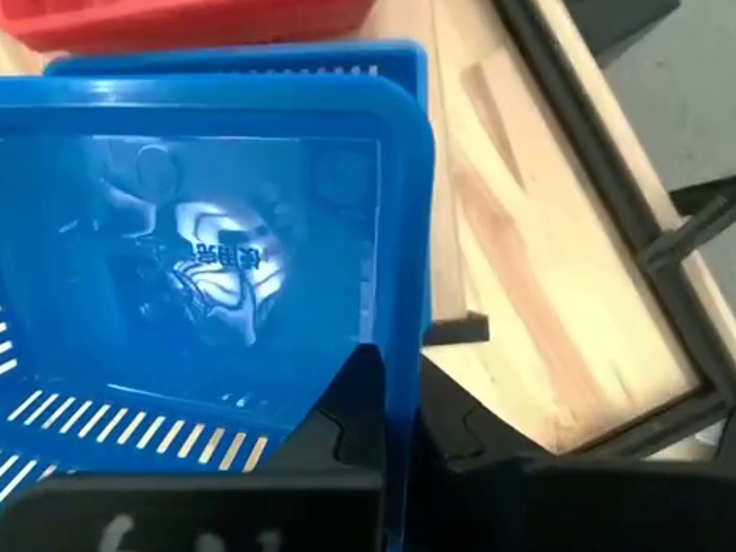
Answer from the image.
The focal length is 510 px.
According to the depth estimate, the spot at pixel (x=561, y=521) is 4.1 cm from the camera.
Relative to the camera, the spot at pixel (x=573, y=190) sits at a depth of 40.5 cm.
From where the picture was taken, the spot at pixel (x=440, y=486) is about 6.6 cm away.
